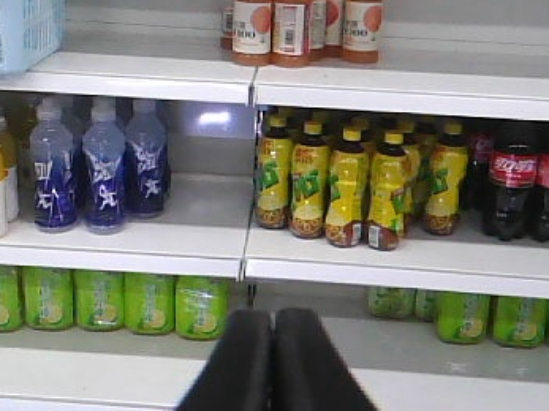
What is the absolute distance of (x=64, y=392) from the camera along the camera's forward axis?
1.36m

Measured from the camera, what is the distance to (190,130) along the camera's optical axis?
62.25 inches

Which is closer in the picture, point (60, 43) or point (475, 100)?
point (475, 100)

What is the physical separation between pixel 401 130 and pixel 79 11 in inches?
26.19

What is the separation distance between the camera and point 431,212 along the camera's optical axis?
1392mm

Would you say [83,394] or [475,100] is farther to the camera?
[83,394]

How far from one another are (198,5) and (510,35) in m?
0.59

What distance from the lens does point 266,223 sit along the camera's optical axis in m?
1.40

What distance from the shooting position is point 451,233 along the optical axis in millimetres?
1407

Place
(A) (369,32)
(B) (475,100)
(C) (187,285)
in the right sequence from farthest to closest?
(C) (187,285) → (A) (369,32) → (B) (475,100)

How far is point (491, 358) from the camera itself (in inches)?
59.30

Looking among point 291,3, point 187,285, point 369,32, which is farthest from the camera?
point 187,285

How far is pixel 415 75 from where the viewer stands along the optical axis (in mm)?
1275

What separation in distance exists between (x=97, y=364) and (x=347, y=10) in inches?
30.44

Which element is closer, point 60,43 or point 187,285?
point 60,43

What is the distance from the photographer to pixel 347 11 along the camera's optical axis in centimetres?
132.1

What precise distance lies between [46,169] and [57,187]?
3.6 centimetres

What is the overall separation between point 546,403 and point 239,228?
61.7 centimetres

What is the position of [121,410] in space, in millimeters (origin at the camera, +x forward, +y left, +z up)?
(1340, 259, -345)

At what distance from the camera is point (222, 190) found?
1.55m

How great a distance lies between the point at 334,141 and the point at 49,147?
0.47m

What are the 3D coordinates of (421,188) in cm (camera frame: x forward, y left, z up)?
(139.8, -26.2, 3.0)

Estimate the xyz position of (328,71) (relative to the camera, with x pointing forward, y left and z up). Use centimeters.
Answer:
(127.0, -8.7, 21.8)
